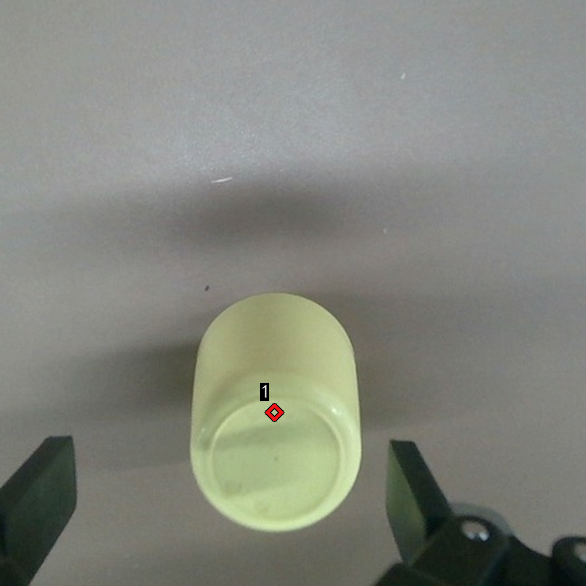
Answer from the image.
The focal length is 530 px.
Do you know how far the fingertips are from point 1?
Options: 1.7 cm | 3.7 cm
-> 1.7 cm
